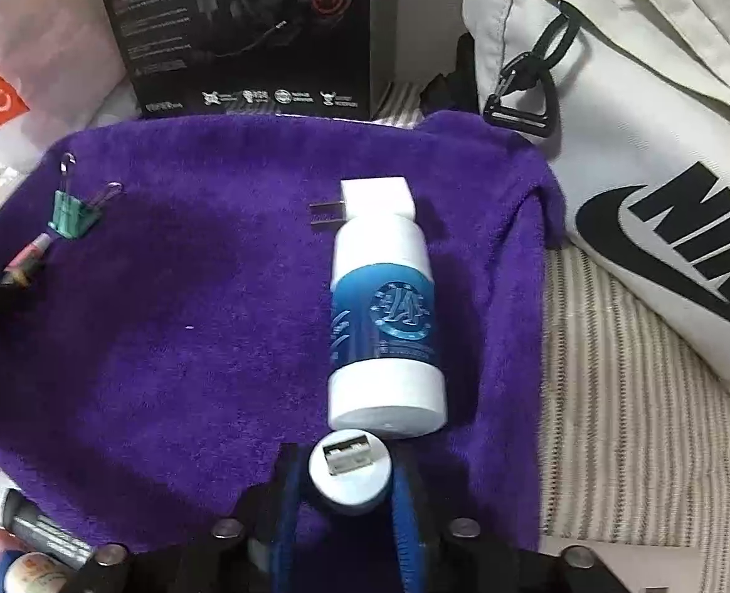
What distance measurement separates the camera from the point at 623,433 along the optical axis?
0.130 meters

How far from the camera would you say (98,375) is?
0.454 feet

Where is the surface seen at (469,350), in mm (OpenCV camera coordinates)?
(41, 20, 145)

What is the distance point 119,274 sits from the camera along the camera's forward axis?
0.565ft

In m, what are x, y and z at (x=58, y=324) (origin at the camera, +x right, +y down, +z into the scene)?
(-0.160, 0.008, 0.155)

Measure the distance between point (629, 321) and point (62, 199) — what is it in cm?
33.9

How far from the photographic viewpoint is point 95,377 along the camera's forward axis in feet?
0.452

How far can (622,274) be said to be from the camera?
0.535ft

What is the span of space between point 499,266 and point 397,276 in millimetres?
58

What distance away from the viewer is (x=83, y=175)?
0.219 m

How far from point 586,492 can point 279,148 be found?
0.219m

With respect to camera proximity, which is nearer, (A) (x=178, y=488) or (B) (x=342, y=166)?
(A) (x=178, y=488)

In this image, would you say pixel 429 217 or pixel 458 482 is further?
pixel 429 217

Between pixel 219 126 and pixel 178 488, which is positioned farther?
pixel 219 126

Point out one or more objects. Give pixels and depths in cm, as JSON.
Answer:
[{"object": "blue-white bottle", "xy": [388, 320], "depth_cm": 11.4}, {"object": "white USB plug", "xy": [349, 470], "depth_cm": 9.8}]

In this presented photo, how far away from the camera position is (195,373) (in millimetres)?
140

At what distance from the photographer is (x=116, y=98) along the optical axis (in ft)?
0.873

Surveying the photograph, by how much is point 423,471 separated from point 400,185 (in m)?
0.118
